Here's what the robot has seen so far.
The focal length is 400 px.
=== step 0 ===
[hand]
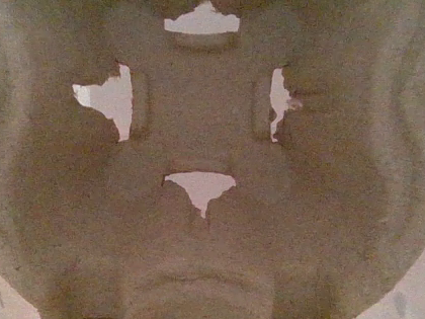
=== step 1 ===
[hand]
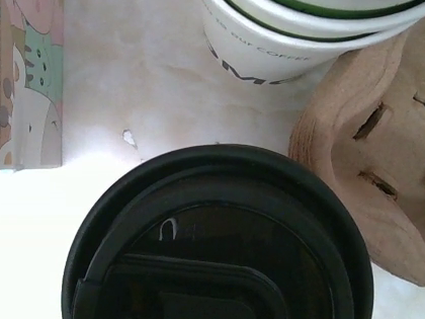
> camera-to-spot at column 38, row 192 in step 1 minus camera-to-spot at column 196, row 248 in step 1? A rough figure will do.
From the camera, the spot at column 38, row 192 in step 1 is more distant than the spot at column 196, row 248 in step 1 by 0.12 meters.
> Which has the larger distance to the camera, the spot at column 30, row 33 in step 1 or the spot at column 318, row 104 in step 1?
Of the two, the spot at column 30, row 33 in step 1 and the spot at column 318, row 104 in step 1, the farther is the spot at column 30, row 33 in step 1.
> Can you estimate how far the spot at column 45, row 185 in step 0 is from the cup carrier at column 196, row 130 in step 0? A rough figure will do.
Taking depth into account, the cup carrier at column 196, row 130 in step 0 and the spot at column 45, row 185 in step 0 are 0.04 meters apart.
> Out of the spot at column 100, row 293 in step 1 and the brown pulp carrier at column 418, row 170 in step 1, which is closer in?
Of the spot at column 100, row 293 in step 1 and the brown pulp carrier at column 418, row 170 in step 1, the shallower in depth is the spot at column 100, row 293 in step 1.
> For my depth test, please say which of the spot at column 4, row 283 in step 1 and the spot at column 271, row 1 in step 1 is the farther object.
Out of the spot at column 4, row 283 in step 1 and the spot at column 271, row 1 in step 1, the one further from the camera is the spot at column 4, row 283 in step 1.
